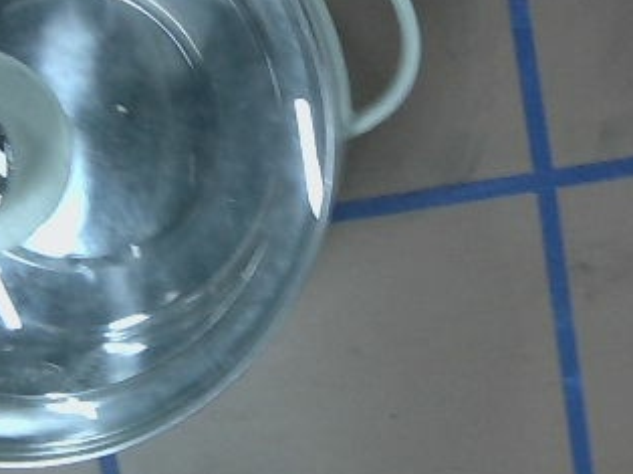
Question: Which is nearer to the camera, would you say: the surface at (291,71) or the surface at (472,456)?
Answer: The surface at (291,71)

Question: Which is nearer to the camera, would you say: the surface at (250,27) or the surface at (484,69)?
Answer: The surface at (250,27)

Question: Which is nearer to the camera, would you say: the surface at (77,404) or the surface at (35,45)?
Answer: The surface at (77,404)

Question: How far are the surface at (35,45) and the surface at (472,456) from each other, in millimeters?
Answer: 298 millimeters

